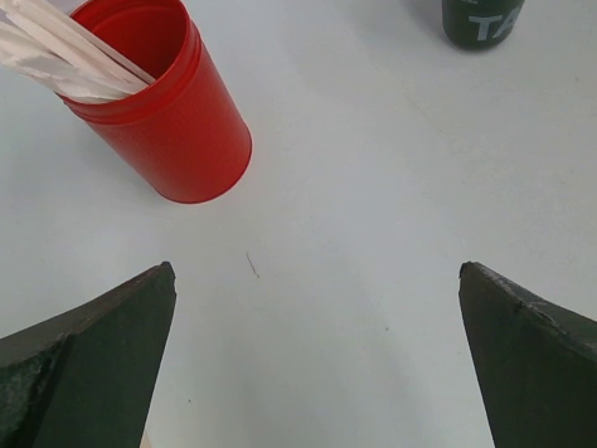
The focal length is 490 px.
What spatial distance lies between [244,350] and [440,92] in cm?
28.8

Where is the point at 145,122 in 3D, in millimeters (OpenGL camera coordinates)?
(-103, 69, -337)

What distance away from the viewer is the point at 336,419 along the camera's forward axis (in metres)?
0.362

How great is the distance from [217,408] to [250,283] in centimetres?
10.0

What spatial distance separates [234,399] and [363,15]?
388 millimetres

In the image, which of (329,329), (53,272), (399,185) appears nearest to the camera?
(329,329)

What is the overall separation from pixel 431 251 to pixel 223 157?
18.9cm

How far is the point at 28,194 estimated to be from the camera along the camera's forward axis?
49.8cm

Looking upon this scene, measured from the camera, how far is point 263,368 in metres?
0.387

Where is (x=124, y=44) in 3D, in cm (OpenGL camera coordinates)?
(-13.9, 14.3, -39.5)

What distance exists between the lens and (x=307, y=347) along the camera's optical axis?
1.267 feet

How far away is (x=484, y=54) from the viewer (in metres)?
0.456

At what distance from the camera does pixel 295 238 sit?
42.3cm

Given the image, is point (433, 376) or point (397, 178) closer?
point (433, 376)

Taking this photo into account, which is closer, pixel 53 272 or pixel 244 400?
pixel 244 400

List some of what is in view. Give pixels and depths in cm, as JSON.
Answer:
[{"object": "red cup", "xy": [165, 108], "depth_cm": 33.4}]

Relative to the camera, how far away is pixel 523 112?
1.396 ft

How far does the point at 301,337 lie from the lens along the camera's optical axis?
390mm
